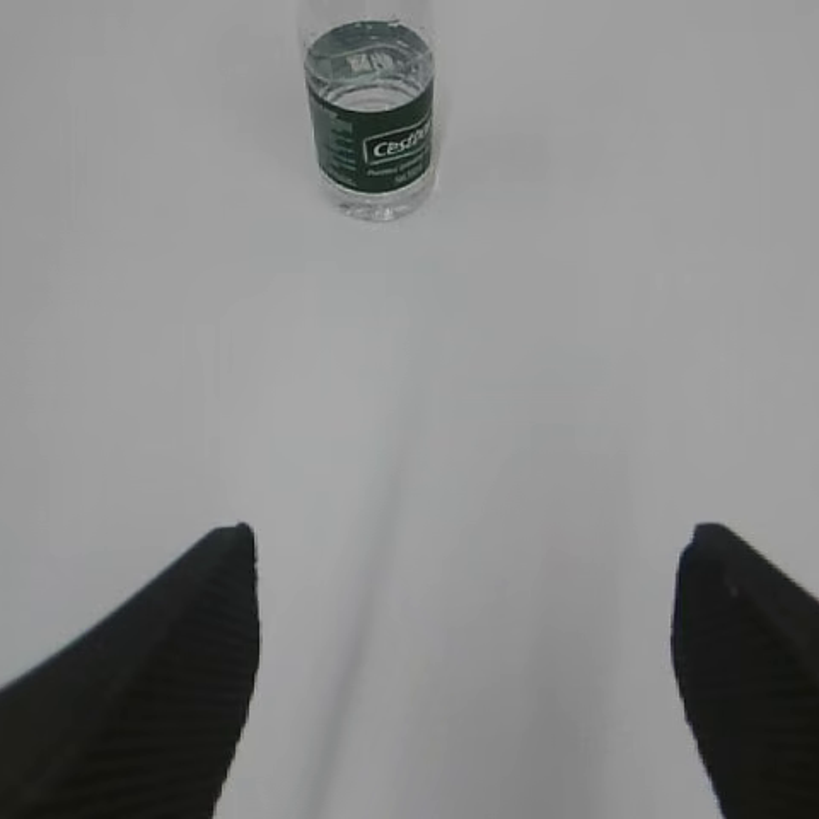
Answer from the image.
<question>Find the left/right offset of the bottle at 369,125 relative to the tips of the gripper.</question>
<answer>Left by 3.7 cm</answer>
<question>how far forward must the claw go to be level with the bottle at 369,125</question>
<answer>30.2 cm</answer>
